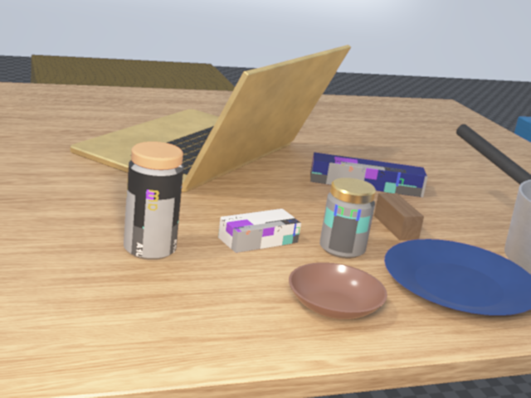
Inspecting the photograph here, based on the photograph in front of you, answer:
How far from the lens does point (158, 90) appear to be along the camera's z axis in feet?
5.41

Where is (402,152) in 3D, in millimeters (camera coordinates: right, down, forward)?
(263, -88, 1463)

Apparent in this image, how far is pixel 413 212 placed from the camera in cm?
108.9

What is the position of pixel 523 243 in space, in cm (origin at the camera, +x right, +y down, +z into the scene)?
(35.1, 6.0, 103.8)

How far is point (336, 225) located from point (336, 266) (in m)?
0.08

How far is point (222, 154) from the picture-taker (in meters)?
1.17

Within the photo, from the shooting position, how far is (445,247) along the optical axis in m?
1.05

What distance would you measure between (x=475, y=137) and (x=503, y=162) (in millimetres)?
71

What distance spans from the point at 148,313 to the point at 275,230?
24.3cm

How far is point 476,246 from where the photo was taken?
1053 mm

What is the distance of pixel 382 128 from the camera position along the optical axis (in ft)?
5.26

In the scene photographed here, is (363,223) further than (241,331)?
Yes

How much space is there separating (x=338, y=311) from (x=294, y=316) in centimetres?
5.7

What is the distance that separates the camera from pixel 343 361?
0.79m

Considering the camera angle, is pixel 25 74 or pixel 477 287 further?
pixel 25 74

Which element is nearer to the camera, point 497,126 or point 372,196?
point 372,196

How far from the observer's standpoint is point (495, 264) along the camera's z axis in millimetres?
1020
